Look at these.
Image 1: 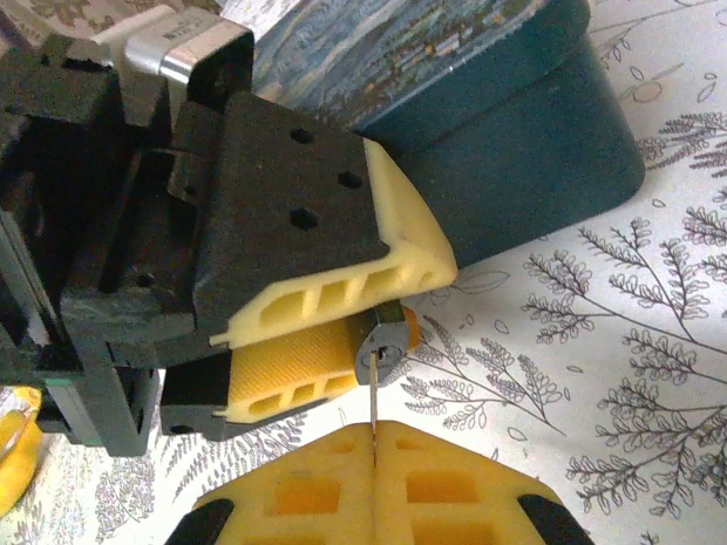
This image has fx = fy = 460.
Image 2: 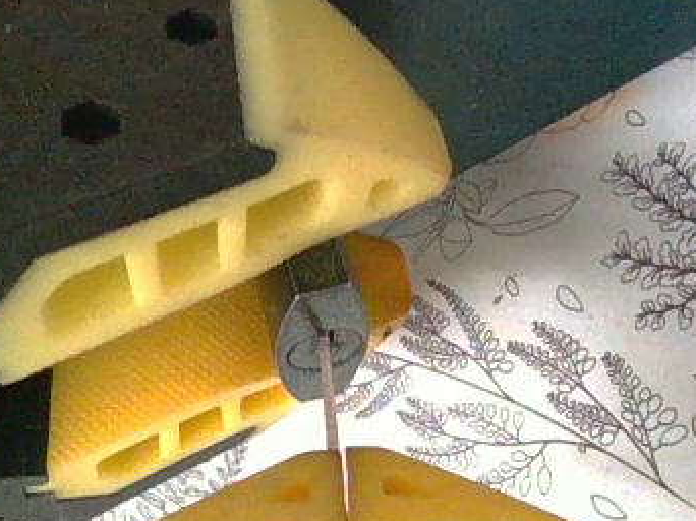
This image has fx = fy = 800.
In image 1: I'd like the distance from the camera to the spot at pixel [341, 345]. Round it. The depth of the spot at pixel [341, 345] is 13 cm.
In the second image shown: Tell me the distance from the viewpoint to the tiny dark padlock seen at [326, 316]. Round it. The estimated depth of the tiny dark padlock seen at [326, 316] from the camera is 11 cm.
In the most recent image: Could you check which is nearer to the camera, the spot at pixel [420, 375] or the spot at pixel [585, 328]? Of the spot at pixel [585, 328] and the spot at pixel [420, 375], the one nearer the lens is the spot at pixel [585, 328].
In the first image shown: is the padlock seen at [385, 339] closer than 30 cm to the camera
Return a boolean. true
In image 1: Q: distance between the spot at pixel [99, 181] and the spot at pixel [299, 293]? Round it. Measured point to point, the spot at pixel [99, 181] and the spot at pixel [299, 293] are 4 cm apart.
